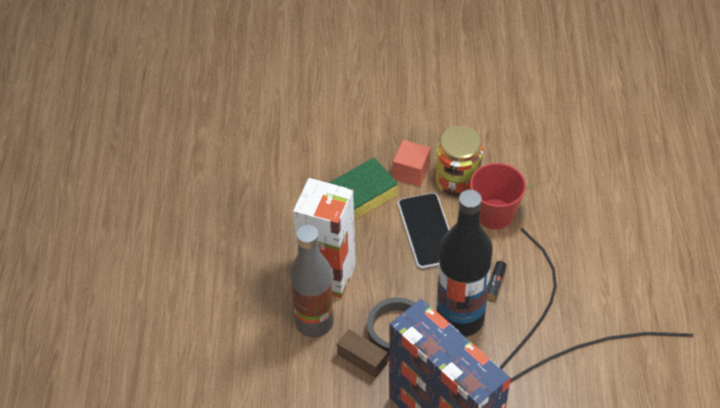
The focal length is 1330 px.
The length of the jar is what?
(A) 0.23 metres (B) 0.12 metres
Answer: B
Tell me how wide the block located at (x=411, y=163) is.
(A) 0.06 metres (B) 0.01 metres (C) 0.03 metres (D) 0.12 metres
Answer: A
will need to grip the jar, how wide is it
(A) 0.07 metres (B) 0.13 metres
Answer: A
Tell me the distance between the camera and the phone.
(A) 7.99 metres (B) 4.16 metres (C) 2.16 metres (D) 1.13 metres
Answer: C
Camera distance of the block located at (x=411, y=163)?
(A) 2.19 metres (B) 3.59 metres
Answer: A
